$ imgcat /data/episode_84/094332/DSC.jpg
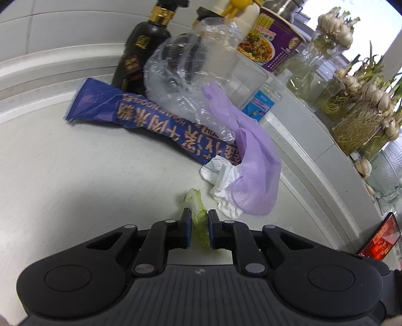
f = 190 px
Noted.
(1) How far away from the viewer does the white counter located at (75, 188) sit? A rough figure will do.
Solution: 126 millimeters
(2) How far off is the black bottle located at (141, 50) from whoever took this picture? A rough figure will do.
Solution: 162 millimeters
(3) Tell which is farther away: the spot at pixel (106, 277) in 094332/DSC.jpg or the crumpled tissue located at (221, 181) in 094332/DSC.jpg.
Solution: The crumpled tissue located at (221, 181) in 094332/DSC.jpg
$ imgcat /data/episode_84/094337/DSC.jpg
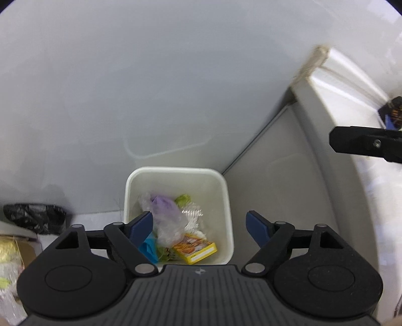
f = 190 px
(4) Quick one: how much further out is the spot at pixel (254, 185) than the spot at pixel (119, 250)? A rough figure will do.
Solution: 355 millimeters
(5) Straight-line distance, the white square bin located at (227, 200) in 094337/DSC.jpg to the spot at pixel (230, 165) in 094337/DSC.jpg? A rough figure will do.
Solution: 127 millimeters
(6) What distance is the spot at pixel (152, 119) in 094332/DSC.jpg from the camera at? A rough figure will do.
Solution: 170 millimeters
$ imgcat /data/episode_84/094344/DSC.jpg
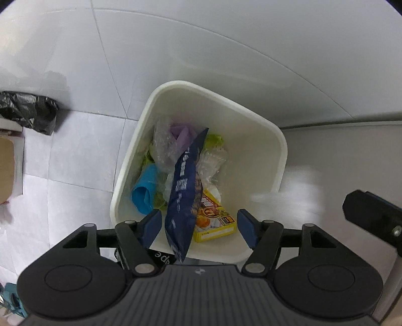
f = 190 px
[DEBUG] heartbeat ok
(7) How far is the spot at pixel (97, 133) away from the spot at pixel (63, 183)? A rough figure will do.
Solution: 242 millimeters
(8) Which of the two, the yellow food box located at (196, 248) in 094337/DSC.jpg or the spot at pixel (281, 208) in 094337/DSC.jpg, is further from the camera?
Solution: The yellow food box located at (196, 248) in 094337/DSC.jpg
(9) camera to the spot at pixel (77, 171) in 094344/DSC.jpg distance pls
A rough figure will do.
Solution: 582 millimeters
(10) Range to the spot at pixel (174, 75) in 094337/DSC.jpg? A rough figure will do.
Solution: 221 millimeters
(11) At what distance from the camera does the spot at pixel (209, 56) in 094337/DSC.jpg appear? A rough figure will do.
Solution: 202 millimeters
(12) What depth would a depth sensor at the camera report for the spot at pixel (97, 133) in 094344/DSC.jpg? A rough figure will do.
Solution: 596 millimeters
